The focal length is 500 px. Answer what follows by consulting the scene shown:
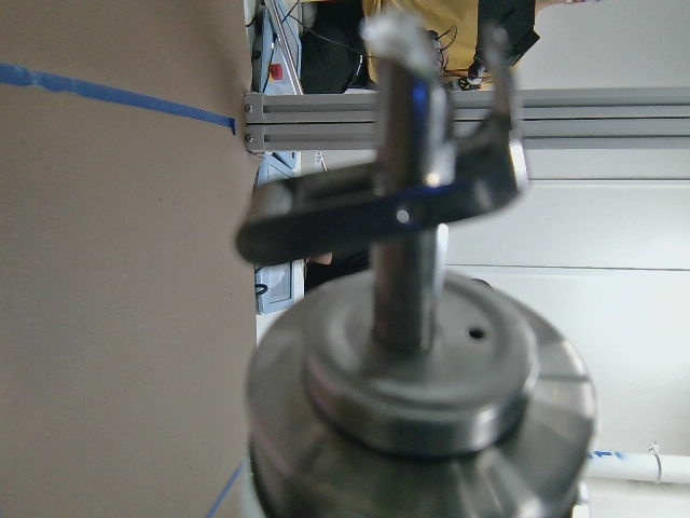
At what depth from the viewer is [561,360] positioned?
0.135 metres

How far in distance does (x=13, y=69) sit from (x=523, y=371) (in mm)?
279

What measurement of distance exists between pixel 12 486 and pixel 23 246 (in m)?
0.125

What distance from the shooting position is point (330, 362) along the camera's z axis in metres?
0.129

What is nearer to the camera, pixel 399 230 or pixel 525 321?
pixel 399 230

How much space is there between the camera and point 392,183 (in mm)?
115

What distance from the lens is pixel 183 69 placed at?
43.5 centimetres

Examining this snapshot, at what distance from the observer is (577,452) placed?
11.5 cm

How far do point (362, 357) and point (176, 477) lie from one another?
38.3 cm

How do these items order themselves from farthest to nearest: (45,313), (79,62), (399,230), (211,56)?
(211,56)
(79,62)
(45,313)
(399,230)

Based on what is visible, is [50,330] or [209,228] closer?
[50,330]

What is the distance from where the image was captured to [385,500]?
0.108 metres

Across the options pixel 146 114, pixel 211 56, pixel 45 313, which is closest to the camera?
pixel 45 313

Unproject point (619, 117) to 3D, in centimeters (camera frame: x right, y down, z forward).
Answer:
(28.0, -14.4, 51.1)

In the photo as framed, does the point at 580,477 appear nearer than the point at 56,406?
Yes

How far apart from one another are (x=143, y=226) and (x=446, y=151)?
31.9 centimetres

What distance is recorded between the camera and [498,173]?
0.375 feet

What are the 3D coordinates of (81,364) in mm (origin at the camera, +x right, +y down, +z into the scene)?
(-166, 67, 312)

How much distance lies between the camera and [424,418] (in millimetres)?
113

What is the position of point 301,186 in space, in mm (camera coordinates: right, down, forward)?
(-12, -19, 130)

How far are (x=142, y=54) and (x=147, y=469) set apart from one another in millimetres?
319

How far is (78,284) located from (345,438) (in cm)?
25.0

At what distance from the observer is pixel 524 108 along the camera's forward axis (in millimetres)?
522
